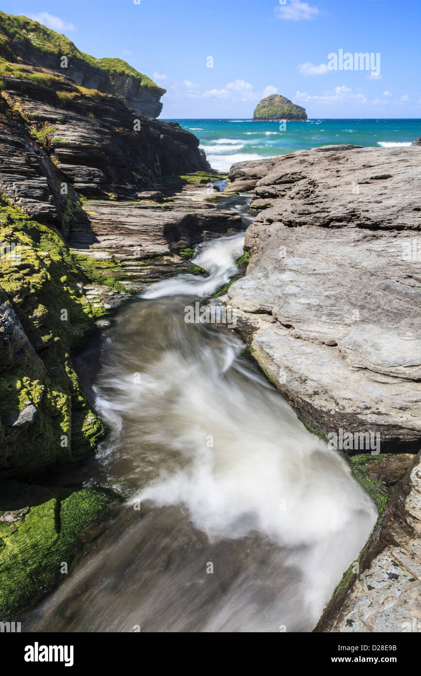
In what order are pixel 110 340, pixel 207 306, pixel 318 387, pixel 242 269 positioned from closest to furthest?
pixel 318 387 < pixel 110 340 < pixel 207 306 < pixel 242 269

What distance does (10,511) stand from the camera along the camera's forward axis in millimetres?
5301

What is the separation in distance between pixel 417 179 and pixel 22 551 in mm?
13137

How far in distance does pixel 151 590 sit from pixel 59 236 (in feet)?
38.8

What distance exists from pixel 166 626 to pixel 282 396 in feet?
17.1

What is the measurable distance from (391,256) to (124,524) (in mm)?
8928

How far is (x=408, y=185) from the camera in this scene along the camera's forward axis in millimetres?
10812

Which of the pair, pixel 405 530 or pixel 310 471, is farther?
pixel 310 471

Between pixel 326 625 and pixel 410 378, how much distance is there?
455 cm

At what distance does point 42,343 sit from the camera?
7.78m

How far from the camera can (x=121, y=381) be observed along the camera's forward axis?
906 cm

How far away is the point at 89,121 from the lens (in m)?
21.7

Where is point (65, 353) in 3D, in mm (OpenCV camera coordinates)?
(-3415, 362, 8508)

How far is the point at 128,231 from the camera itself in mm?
15898

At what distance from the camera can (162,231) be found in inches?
642

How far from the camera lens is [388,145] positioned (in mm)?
71938

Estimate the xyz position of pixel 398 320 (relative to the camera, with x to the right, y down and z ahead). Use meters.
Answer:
(4.34, -0.41, 8.32)

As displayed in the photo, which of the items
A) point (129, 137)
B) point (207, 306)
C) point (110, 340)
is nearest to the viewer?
point (110, 340)

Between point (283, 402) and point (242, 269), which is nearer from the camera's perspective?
point (283, 402)

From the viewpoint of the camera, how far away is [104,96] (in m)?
25.3

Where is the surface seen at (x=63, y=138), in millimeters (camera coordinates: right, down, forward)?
(-7608, -10333, 18703)

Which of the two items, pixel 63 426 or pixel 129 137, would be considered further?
pixel 129 137

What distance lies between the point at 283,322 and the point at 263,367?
1384 millimetres
